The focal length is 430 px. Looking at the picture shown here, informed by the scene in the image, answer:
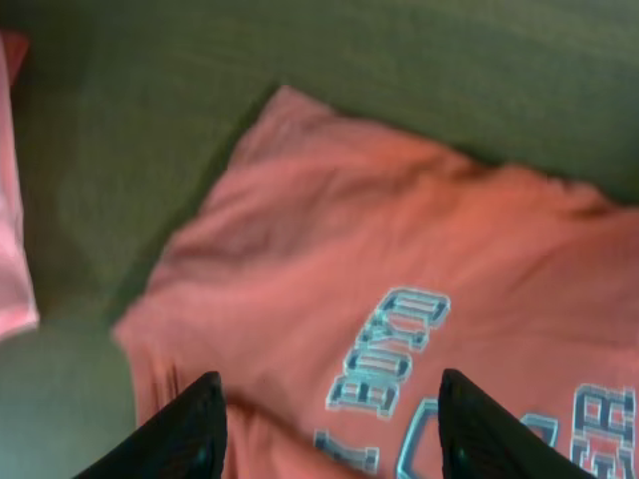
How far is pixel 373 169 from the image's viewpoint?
0.979 ft

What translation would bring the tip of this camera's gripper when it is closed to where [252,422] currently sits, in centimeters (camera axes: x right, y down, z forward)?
(-4.2, 7.5, 16.3)

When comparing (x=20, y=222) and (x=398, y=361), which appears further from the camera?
(x=398, y=361)

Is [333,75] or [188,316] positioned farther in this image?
[333,75]

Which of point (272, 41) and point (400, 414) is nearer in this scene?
point (400, 414)

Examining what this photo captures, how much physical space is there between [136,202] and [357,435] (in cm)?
20.4

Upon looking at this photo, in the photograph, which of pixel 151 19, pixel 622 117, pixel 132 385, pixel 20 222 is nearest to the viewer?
pixel 20 222

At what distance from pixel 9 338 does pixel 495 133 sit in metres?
0.347

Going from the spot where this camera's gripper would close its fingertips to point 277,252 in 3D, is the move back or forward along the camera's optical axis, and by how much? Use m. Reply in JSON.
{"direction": "forward", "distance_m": 0.190}

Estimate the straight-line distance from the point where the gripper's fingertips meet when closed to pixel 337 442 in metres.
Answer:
0.199

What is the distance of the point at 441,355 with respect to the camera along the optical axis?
0.947 feet

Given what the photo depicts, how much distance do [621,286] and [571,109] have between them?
139mm

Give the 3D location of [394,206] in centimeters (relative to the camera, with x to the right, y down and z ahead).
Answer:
(5.2, -2.2, 29.7)

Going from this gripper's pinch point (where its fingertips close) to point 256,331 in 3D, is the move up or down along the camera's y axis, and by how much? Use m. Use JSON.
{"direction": "down", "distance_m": 0.025}

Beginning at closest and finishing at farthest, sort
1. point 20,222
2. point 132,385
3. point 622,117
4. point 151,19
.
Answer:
1. point 20,222
2. point 132,385
3. point 151,19
4. point 622,117

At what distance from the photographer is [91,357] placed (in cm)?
26.5

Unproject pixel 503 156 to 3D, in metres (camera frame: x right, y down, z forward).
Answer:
(0.136, -0.061, 0.314)

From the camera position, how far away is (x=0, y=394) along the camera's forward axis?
25.7 cm

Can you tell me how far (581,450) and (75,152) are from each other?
1.254 feet

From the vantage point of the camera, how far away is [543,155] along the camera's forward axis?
318mm

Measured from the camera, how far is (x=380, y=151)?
0.300 meters

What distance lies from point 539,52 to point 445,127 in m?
0.104

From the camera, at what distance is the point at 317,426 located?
0.273 m

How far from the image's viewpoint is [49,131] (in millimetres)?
278

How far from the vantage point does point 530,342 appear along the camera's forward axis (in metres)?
0.295

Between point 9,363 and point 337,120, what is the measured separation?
25.3 cm

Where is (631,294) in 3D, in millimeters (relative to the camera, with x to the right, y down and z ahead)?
(225, 40, 301)
